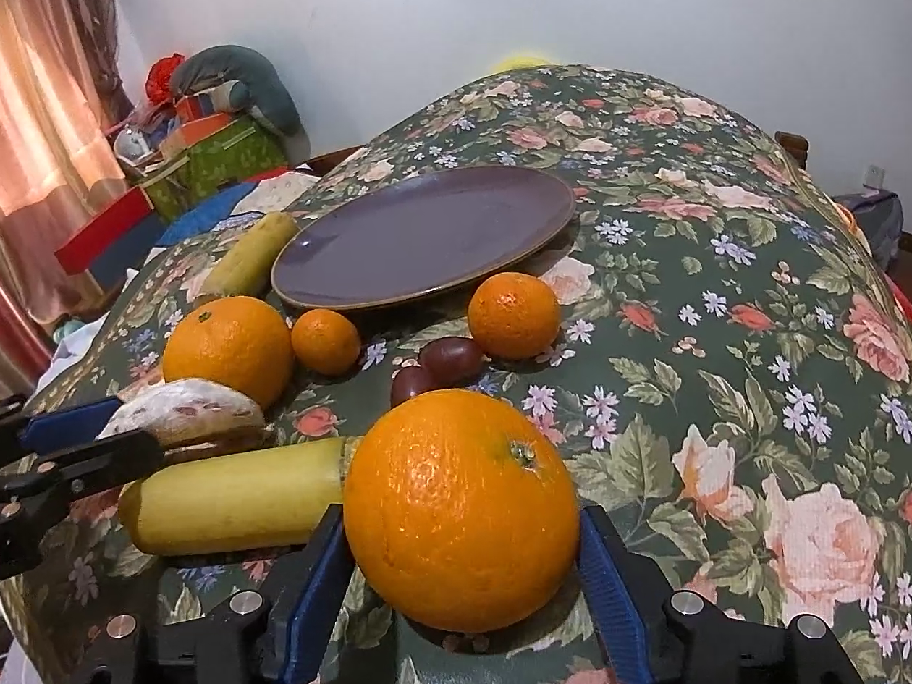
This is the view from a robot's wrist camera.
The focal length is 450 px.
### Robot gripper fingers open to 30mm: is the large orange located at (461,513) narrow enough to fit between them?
No

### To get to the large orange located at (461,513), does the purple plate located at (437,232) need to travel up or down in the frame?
Down

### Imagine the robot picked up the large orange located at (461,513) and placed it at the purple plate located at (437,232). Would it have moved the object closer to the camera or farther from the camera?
Farther

